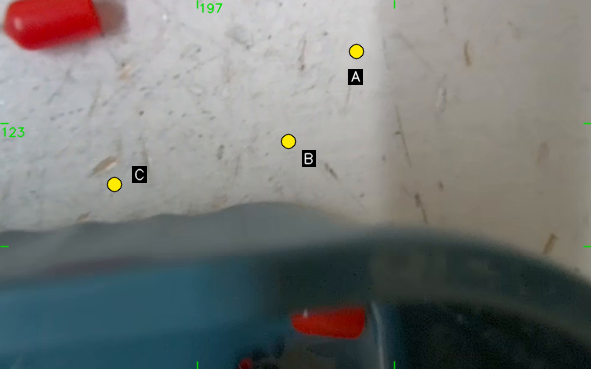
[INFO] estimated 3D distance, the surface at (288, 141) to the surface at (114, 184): 0.04 metres
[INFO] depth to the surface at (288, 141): 0.10 metres
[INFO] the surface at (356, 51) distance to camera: 0.10 metres
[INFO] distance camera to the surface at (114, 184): 0.09 metres
